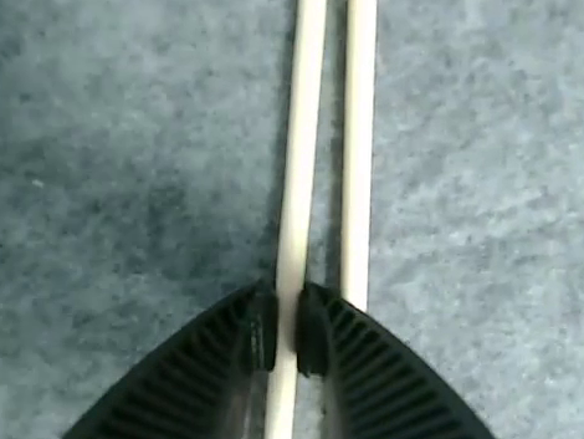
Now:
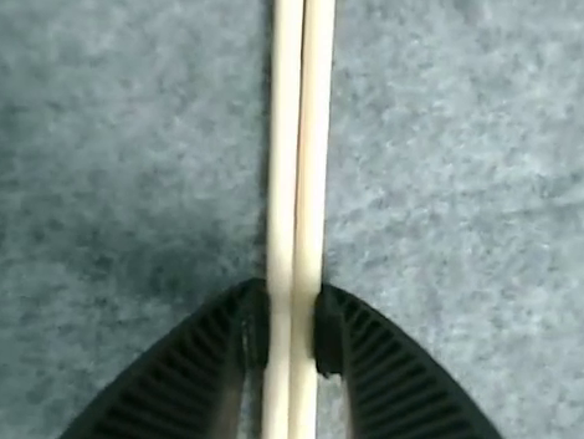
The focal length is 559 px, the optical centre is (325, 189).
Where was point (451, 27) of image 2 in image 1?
out of view
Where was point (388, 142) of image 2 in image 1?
[551, 144]
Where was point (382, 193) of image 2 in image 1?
[539, 193]
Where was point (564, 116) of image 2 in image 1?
out of view
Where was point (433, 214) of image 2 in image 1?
out of view
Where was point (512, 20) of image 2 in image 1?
out of view
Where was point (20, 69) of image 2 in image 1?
[219, 38]
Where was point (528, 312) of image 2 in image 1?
out of view
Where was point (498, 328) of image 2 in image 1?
out of view
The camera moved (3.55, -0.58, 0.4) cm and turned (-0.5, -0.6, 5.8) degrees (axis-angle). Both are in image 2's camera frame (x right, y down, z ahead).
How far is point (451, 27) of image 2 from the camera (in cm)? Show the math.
Same point in image 1: out of view, so can't triangulate
Depth by eye: about 11.5 cm
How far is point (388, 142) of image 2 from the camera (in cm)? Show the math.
Same point in image 1: (551, 144)
Lens distortion: small
With the camera's turn undone = (551, 144) rotated by (0.5, 0.6, -5.8) degrees = (552, 116)
Disparity in x = 552 - 388 = 164 px
Pixels from centre = 552 - 325 = 227 px
Depth = (focal length * move right - pixels from centre * move ahead) / disparity = (559 * 3.55 - 227 * 0.4) / 164 = (1984.45 - 90.8) / 164 = 1893.65 / 164 = 11.5 cm
